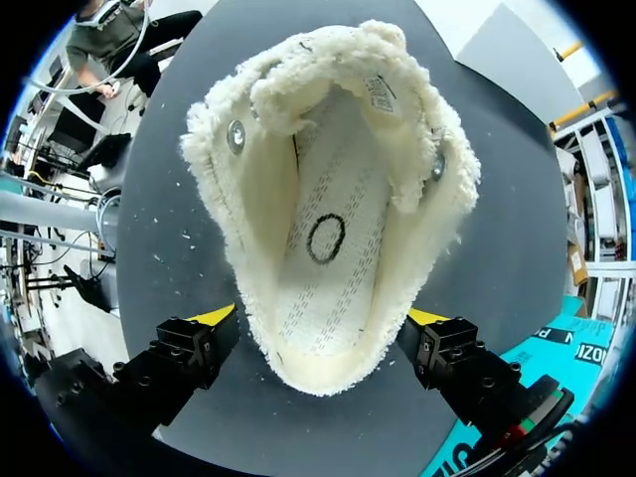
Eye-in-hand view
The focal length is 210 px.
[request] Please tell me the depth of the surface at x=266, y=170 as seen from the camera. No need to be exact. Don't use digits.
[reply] Eight centimetres.
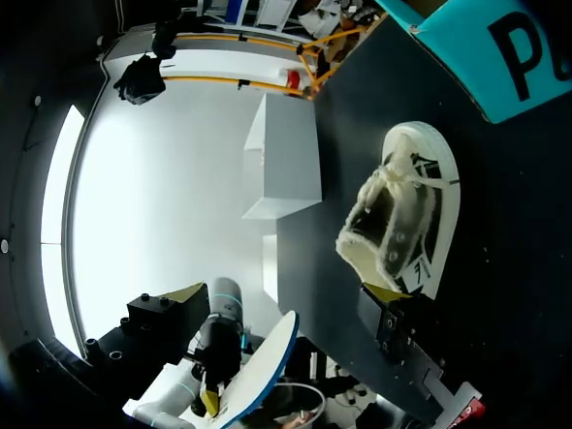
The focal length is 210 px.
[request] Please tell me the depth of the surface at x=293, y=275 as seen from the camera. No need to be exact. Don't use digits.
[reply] Sixty-four centimetres.
